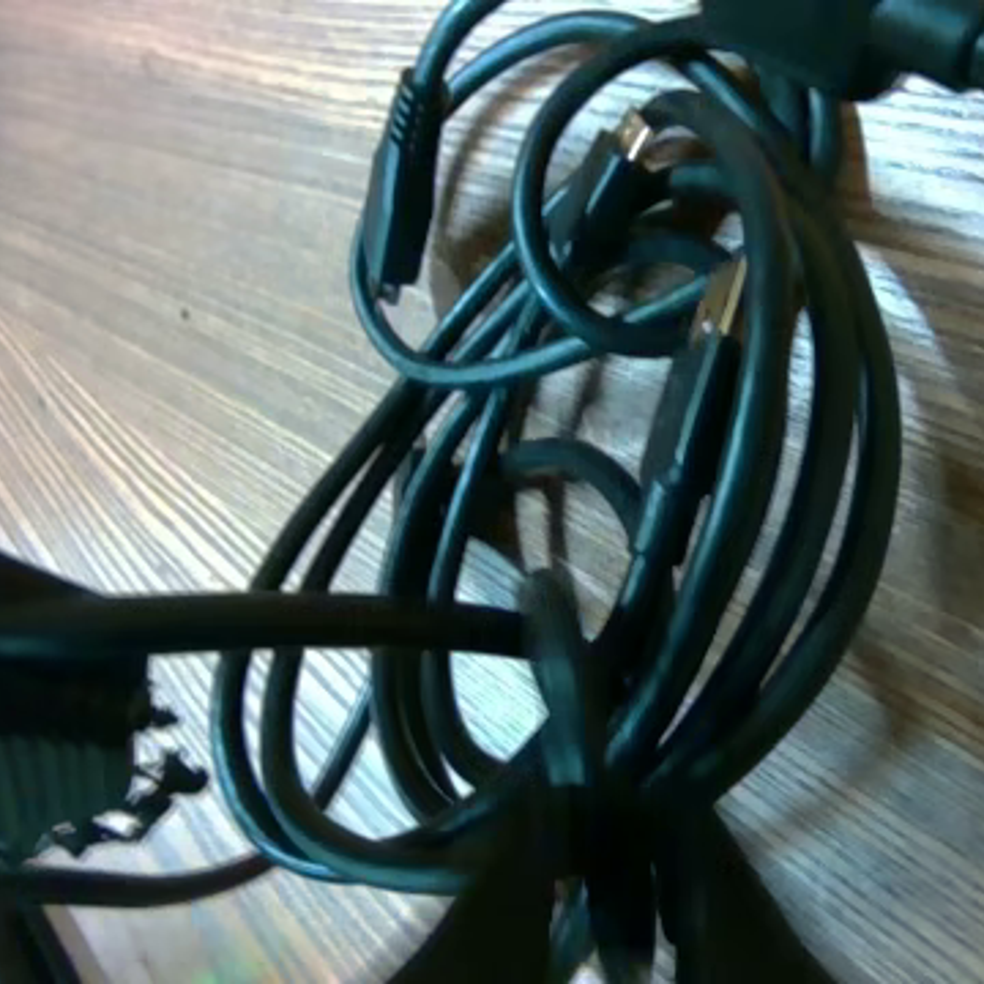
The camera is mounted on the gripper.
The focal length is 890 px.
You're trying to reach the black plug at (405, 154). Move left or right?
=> Pretty sure it's left.
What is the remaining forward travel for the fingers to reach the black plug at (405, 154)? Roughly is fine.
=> 11 cm more.
